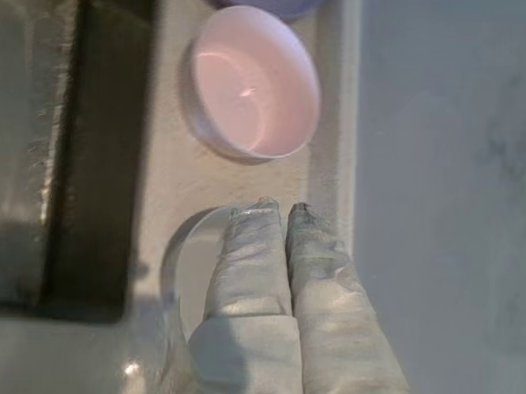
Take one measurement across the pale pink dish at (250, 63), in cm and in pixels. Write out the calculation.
Actual span ~ 12.7 cm
Edges: (236, 6), (274, 158)
Span in the image = sqrt((274 - 236)**2 + (158 - 6)**2) = 157 px
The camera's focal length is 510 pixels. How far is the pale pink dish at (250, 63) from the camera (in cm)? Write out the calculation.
Distance from the camera = focal length * actual span / span in the image = 510 * 12.7 / 157 = 41.3 cm
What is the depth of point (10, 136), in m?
0.558
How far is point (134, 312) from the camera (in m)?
0.378
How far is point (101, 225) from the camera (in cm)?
44.4
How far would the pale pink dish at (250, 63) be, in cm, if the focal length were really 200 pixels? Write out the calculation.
Distance from the camera = focal length * actual span / span in the image = 200 * 12.7 / 157 = 16.2 cm
